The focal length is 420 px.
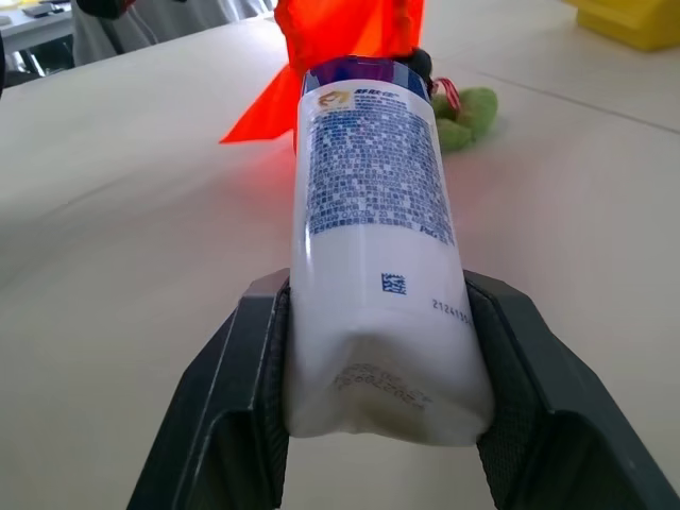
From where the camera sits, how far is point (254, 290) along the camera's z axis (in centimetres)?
7.8

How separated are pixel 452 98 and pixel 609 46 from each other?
0.165 metres

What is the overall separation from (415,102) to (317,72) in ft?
0.095

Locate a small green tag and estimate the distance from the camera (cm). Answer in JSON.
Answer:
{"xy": [469, 115], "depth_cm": 25.6}

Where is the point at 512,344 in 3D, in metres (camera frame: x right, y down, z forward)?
(0.027, 0.014, 0.063)

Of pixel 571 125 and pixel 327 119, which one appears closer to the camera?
pixel 327 119

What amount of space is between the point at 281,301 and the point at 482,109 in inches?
9.10

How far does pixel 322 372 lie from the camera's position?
66 mm

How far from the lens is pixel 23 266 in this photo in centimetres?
23.3

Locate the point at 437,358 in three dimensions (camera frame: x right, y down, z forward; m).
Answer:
(0.016, 0.016, 0.065)

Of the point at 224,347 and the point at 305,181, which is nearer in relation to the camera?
the point at 224,347

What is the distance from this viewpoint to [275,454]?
0.209 feet

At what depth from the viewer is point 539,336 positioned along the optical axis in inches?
2.51

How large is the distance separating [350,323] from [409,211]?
2.7 cm

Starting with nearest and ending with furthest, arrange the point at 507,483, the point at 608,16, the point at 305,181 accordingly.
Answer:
the point at 507,483
the point at 305,181
the point at 608,16

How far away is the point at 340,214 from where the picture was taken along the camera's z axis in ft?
0.262

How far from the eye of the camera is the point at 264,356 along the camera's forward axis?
0.206 ft

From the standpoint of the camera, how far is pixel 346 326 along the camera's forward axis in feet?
0.215
